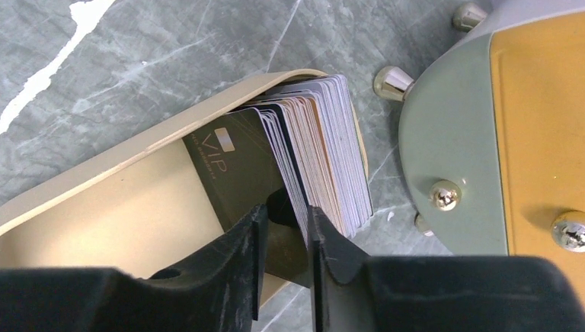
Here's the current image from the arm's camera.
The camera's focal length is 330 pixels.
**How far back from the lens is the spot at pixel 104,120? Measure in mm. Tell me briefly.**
The camera is separated from the spot at pixel 104,120 by 153mm.

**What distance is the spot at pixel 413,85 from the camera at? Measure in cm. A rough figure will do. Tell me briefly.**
The range from the camera to the spot at pixel 413,85 is 22cm.

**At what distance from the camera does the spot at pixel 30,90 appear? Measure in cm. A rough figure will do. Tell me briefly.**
From the lens, the spot at pixel 30,90 is about 14cm away.

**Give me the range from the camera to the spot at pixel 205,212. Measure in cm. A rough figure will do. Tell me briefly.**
The camera sees the spot at pixel 205,212 at a depth of 19cm.

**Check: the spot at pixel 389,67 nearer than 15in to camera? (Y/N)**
Y

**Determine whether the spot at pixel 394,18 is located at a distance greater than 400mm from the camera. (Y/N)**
N

